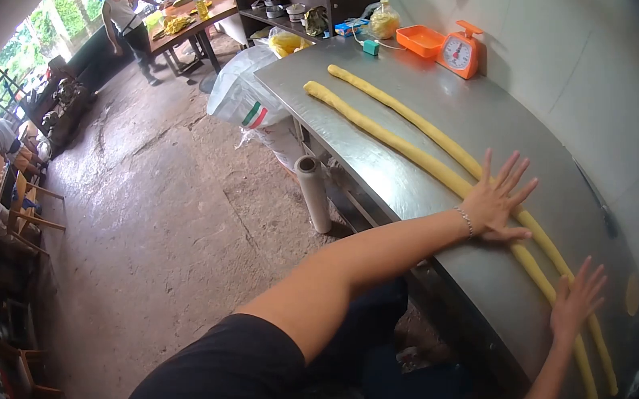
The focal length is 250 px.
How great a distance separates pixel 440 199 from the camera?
0.43m

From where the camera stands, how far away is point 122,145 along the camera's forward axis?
1.82 meters

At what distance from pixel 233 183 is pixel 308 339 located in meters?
1.32

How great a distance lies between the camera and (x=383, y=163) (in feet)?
1.58

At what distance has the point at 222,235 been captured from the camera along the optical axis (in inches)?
50.10

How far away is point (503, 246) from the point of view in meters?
0.36

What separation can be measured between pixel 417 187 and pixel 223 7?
3731 mm

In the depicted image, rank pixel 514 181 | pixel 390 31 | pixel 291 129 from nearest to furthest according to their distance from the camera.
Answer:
pixel 514 181 < pixel 390 31 < pixel 291 129

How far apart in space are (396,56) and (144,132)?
7.469 ft

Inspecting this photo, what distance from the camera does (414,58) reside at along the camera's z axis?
0.65 metres

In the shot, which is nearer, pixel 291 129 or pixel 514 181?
pixel 514 181

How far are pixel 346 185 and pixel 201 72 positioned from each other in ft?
7.61

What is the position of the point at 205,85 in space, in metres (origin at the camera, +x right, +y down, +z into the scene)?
(-1.077, -1.080, 1.987)

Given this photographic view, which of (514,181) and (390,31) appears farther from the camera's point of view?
(390,31)

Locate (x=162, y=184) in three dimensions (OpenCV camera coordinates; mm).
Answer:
(-1090, -100, 1470)

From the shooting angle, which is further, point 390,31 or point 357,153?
point 390,31

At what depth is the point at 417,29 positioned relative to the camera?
0.66 meters

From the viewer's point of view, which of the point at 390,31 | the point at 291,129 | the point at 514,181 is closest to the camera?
the point at 514,181

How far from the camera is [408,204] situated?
0.44m

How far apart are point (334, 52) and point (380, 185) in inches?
19.87

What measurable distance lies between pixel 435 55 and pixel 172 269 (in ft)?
5.09

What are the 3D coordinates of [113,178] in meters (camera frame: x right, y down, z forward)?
(-1.781, -0.177, 1.580)

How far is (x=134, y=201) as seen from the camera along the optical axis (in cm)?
142.3
